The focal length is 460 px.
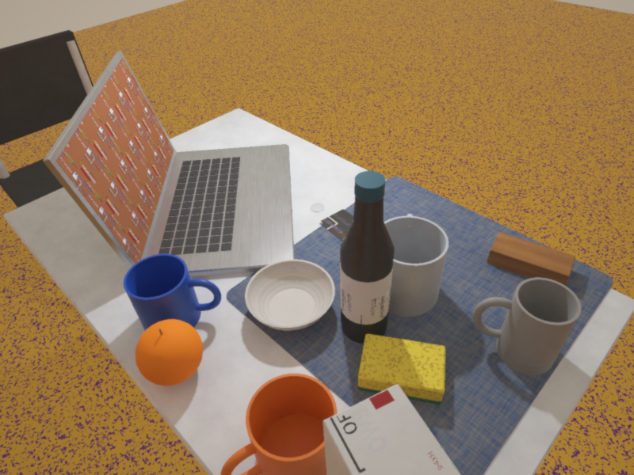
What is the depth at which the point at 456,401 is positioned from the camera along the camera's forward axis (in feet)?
1.705

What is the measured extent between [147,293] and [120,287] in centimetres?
7.5

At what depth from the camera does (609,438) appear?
4.319 feet

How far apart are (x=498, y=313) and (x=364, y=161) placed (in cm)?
188.7

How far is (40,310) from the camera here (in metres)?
1.760

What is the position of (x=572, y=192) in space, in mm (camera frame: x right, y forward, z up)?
(1194, 2155, 209)

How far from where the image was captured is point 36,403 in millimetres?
1474

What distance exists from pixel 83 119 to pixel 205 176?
0.257 metres

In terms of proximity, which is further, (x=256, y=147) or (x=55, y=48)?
(x=55, y=48)

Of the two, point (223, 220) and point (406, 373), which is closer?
point (406, 373)

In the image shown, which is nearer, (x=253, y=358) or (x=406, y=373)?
(x=406, y=373)

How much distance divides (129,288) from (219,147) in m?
0.452

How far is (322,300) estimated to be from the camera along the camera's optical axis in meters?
0.621

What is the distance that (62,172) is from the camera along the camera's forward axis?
552mm

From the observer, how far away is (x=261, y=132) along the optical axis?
992mm

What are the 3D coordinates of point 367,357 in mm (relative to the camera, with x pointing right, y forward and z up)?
(58, 534, -139)

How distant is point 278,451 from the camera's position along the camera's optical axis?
19.08 inches
